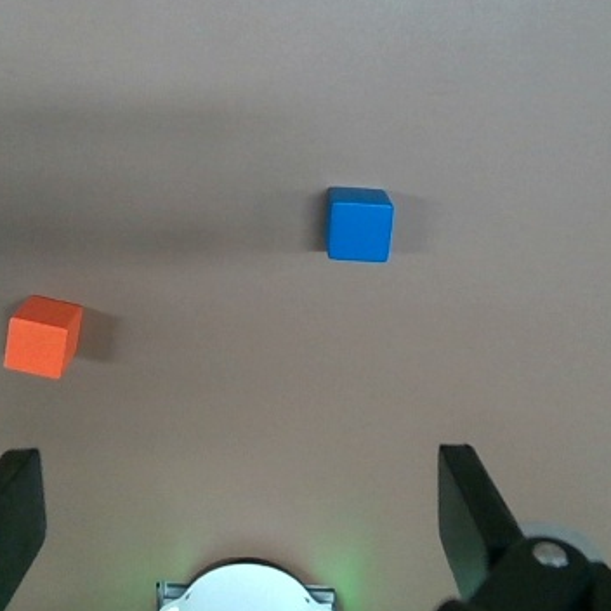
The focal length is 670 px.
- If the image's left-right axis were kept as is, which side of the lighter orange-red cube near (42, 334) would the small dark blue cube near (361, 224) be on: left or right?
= right
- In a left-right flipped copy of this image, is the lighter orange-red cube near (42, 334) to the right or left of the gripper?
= right
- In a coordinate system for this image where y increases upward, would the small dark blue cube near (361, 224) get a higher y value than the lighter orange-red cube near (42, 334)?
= yes
